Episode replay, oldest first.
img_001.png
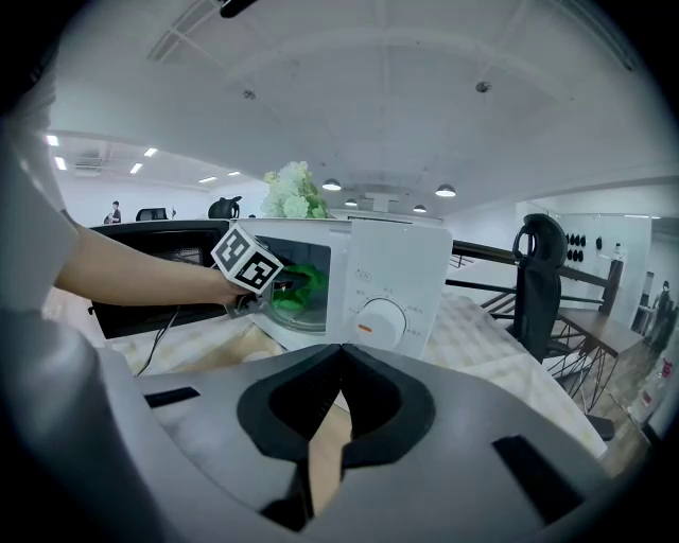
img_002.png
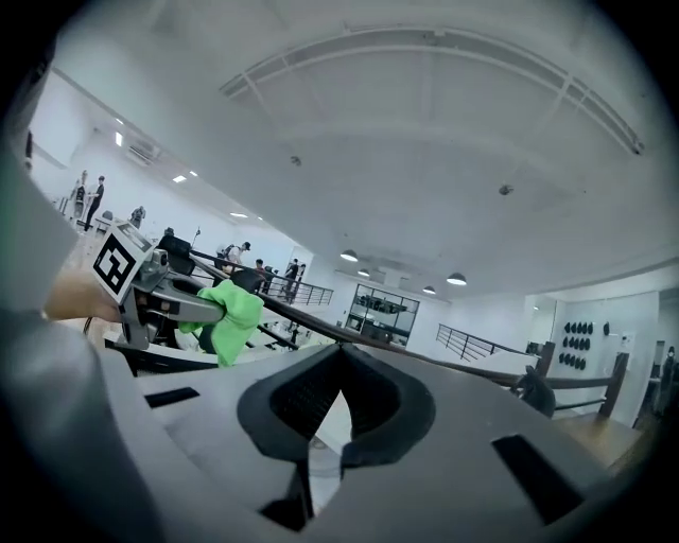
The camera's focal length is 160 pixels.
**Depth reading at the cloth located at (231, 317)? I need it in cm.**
18.9 centimeters

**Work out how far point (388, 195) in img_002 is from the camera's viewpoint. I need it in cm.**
305.7 centimeters

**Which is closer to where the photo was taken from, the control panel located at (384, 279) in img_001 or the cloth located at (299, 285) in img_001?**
the control panel

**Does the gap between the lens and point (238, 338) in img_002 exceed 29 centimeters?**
no

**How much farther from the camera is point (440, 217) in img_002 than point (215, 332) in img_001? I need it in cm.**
282.8 centimeters

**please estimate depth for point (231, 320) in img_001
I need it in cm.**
35.1 centimeters

